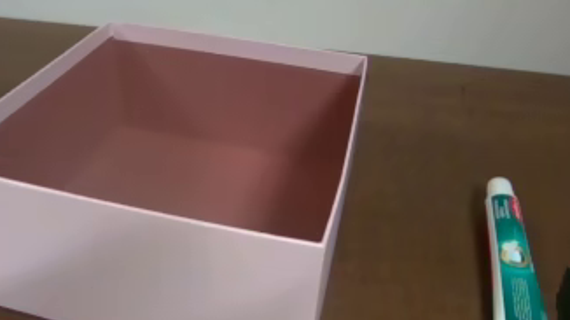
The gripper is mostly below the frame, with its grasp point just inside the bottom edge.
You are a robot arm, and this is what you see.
Relative to my fingers, the toothpaste tube is on my right.
